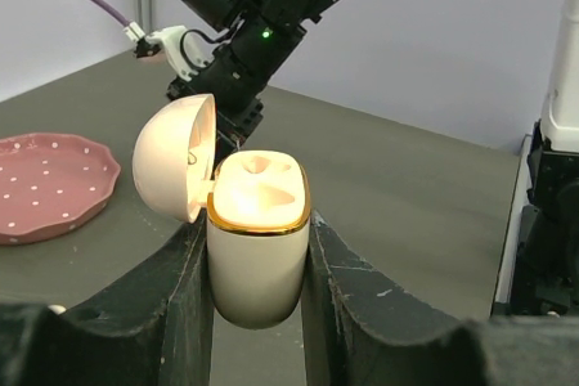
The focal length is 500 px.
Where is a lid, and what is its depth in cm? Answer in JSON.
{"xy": [173, 167], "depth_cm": 10.0}
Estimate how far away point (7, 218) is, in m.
0.512
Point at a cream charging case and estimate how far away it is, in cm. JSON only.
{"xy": [255, 198], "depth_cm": 11.0}
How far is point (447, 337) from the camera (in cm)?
3.7
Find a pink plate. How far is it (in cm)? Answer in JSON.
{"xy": [23, 189], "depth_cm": 55.5}
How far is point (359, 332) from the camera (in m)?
0.063
